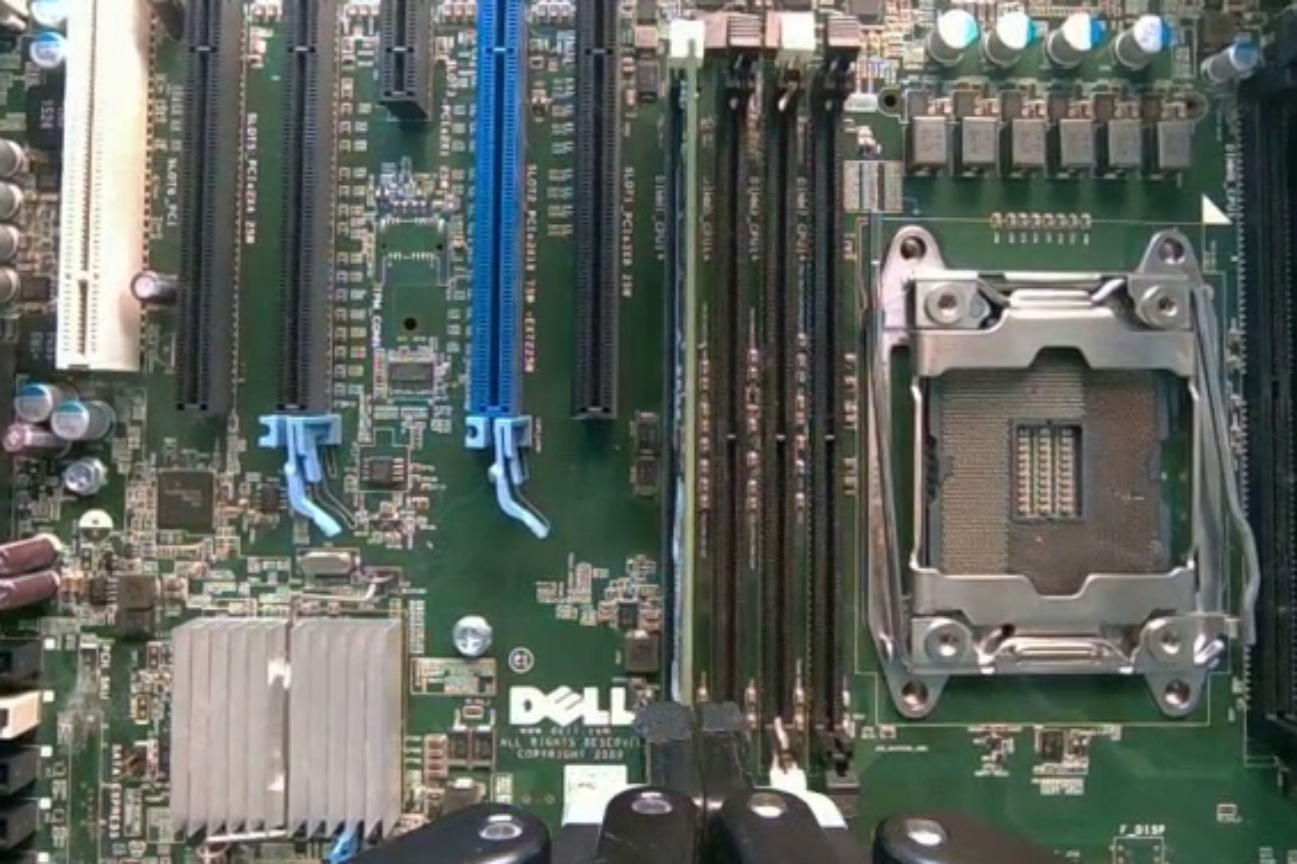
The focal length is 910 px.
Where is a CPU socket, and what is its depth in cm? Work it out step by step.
Location: (1055, 507)
Endpoints: (1060, 273), (1060, 674)
Apparent size = 674 - 273 = 401 px
True size ≈ 8.4 cm
Distance = focal length · true size / apparent size = 910 · 8.4 / 401 = 19.1 cm
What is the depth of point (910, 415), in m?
0.19
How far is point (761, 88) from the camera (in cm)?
19.0
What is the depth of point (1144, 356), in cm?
18.6
